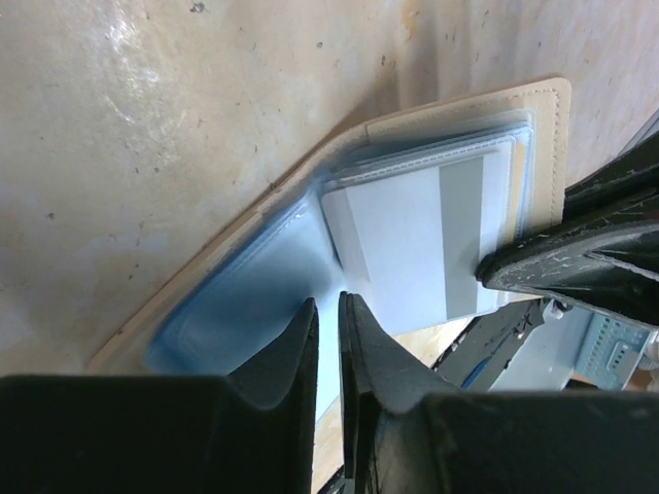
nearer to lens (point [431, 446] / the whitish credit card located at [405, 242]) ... Point [431, 446].
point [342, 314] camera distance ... 139 millimetres.
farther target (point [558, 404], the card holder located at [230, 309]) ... The card holder located at [230, 309].
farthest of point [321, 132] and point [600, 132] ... Point [600, 132].
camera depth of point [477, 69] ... 181 millimetres.
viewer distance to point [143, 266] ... 105 millimetres.
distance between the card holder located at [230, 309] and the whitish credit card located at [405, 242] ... 64 millimetres.
